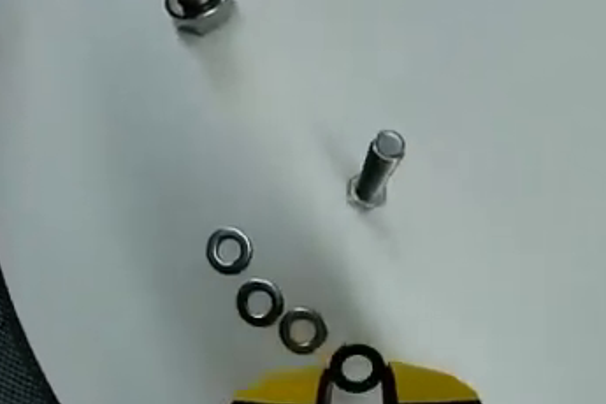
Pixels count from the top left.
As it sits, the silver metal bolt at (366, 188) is 6.0 centimeters tall.
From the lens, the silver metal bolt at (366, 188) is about 13.5 centimeters away.
